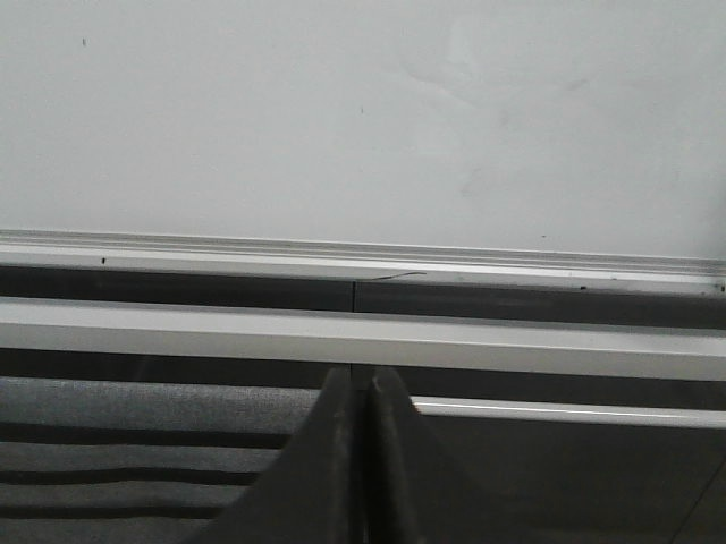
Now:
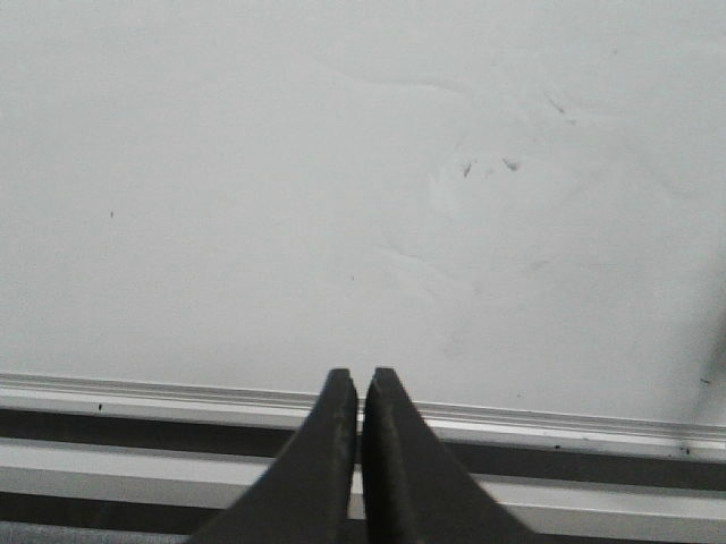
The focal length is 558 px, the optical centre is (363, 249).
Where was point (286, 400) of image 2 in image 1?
[296, 249]
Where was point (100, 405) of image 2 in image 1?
[103, 258]
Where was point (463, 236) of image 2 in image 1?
[488, 50]
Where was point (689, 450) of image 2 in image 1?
[723, 287]
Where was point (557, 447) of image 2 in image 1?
[583, 288]
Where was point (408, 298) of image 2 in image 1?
[425, 131]
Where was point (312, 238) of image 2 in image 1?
[313, 62]
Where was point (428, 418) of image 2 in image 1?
[446, 264]
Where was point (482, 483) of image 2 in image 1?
[502, 328]
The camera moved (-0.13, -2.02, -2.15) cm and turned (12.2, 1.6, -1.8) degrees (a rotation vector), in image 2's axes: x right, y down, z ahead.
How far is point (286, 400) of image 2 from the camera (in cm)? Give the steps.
Same point in image 1: (296, 249)
Lens distortion: small
Without the rotation = (296, 249) rotated by (-12.2, -1.6, 1.8) degrees = (276, 367)
Shift in y = 367 - 400 = -33 px
Pixels from centre = 367 - 249 = 118 px
Depth = (focal length · move down - pixels from centre · move ahead) / shift = (558 · (-2.02) - 118 · (-2.15)) / (-33) = (-1127.16 - (-253.7)) / (-33) = -873.46 / (-33) = 26.5 cm
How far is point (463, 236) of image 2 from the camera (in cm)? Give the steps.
Same point in image 1: (488, 50)
Lens distortion: small
Without the rotation = (488, 50) rotated by (-12.2, -1.6, 1.8) degrees = (470, 180)
Shift in y = 180 - 236 = -56 px
Pixels from centre = 180 - 249 = -69 px
Depth = (focal length · move down - pixels from centre · move ahead) / shift = (558 · (-2.02) - (-69) · (-2.15)) / (-56) = (-1127.16 - 148.35) / (-56) = -1275.51 / (-56) = 22.8 cm
